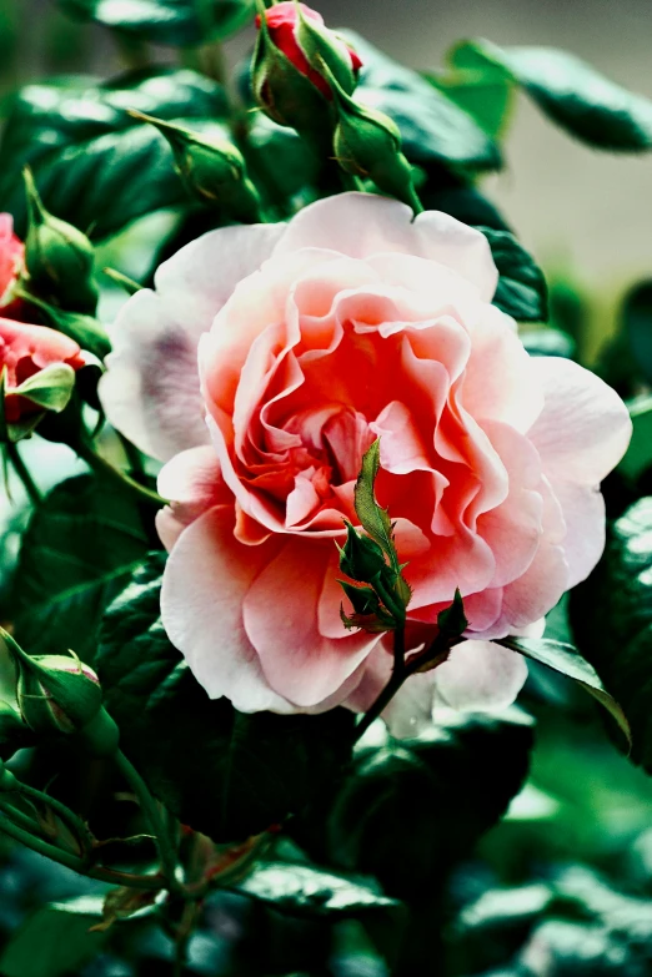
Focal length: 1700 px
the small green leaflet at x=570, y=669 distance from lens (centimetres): 26
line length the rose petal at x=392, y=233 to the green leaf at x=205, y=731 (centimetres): 9
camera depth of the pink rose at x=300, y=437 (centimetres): 27
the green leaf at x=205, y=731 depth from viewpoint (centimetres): 28
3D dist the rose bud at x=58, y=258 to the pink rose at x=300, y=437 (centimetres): 6
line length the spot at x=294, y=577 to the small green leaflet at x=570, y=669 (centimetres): 5
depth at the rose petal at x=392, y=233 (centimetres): 27
